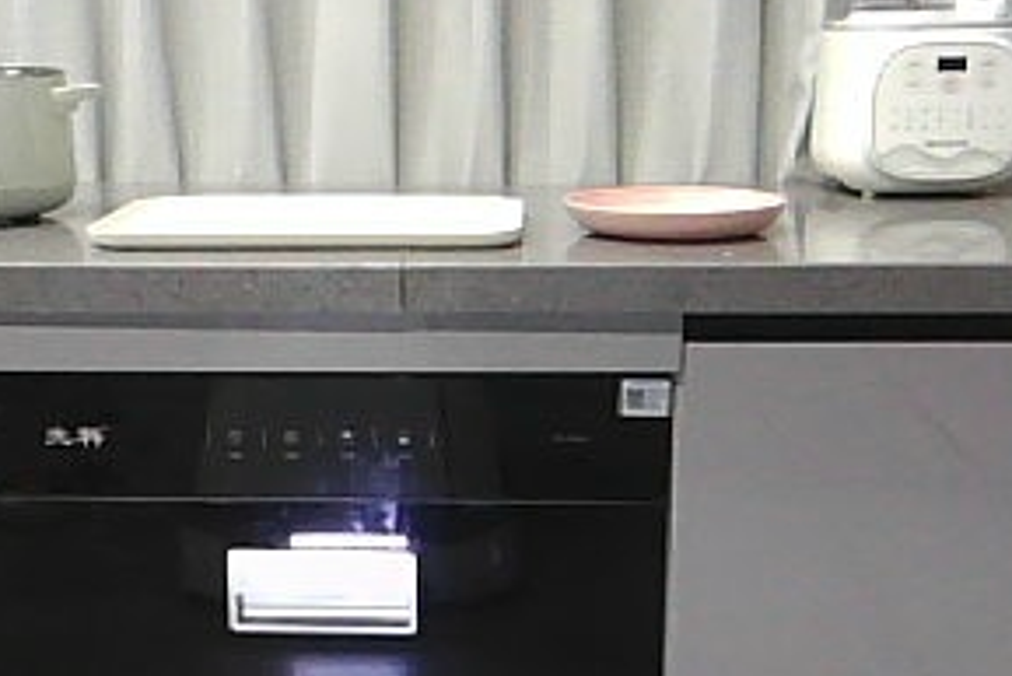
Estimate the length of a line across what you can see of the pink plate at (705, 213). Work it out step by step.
Real size ~ 17.2 cm
Edges: (576, 213), (779, 213)
Size in pixels = 779 - 576 = 203 px
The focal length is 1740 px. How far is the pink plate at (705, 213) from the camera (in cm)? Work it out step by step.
Depth = focal length * real size / size in pixels = 1740 * 17.2 / 203 = 147.4 cm
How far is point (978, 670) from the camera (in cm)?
147.3
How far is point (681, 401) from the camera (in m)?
1.411
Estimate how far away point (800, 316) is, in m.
1.386
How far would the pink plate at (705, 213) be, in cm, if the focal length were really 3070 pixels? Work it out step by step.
Depth = focal length * real size / size in pixels = 3070 * 17.2 / 203 = 260.1 cm
